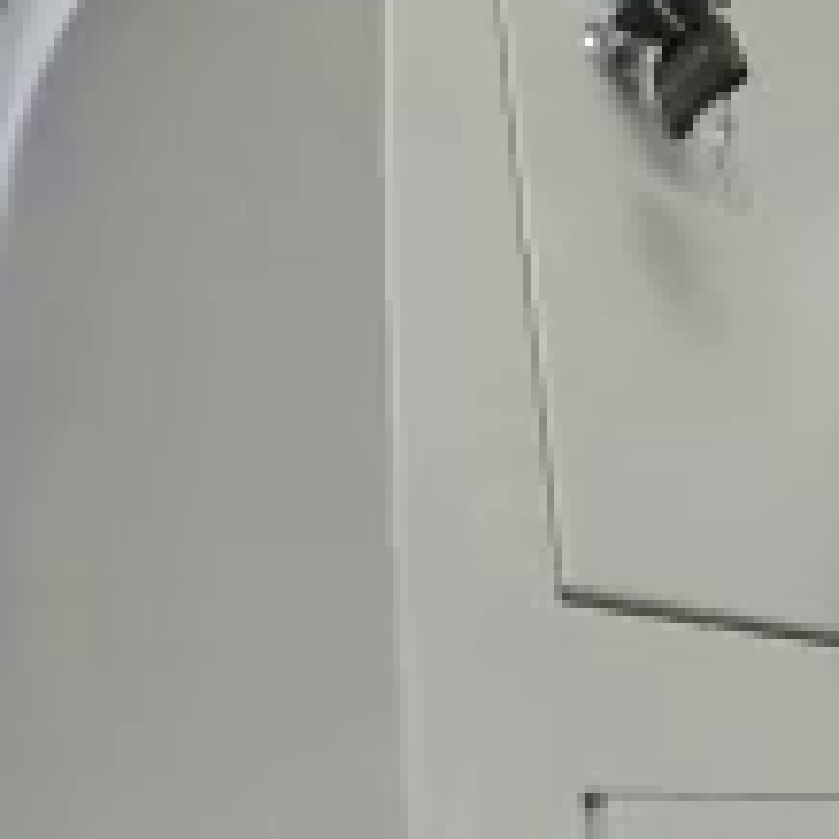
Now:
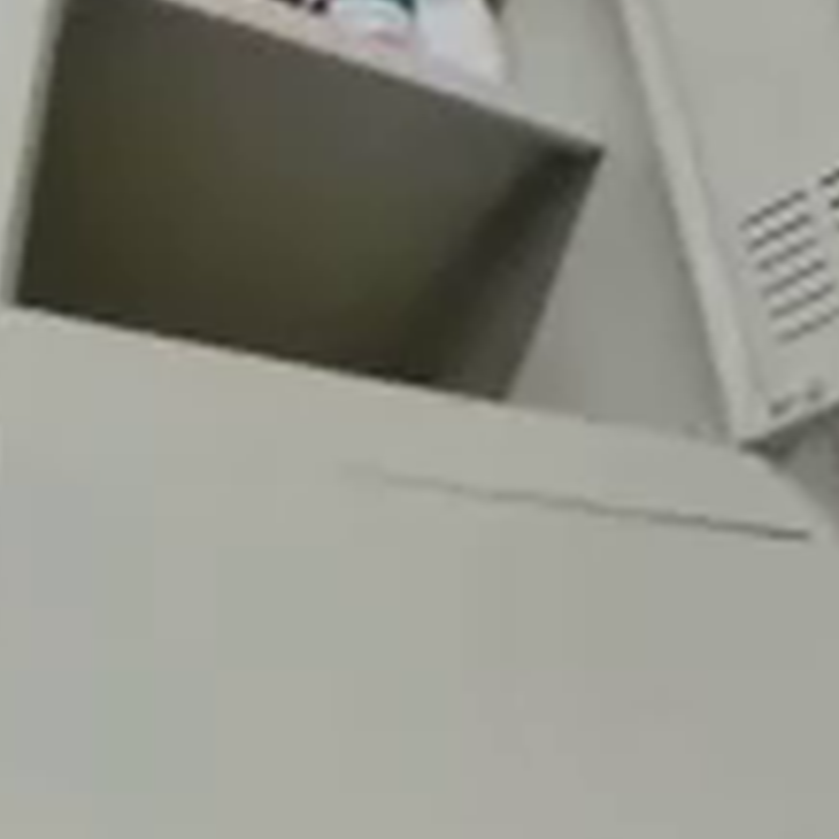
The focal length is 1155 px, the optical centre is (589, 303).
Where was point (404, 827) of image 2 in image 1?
out of view
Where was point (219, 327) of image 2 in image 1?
hidden
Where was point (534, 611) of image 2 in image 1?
out of view
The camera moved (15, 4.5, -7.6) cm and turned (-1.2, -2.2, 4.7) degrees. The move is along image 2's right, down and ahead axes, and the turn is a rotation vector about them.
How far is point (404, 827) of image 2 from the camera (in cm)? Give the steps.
In image 1: out of view, so can't triangulate
Depth ≈ 25.0 cm
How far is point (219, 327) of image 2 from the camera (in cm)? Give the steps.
In image 1: hidden, so can't triangulate
Depth ≈ 61.5 cm
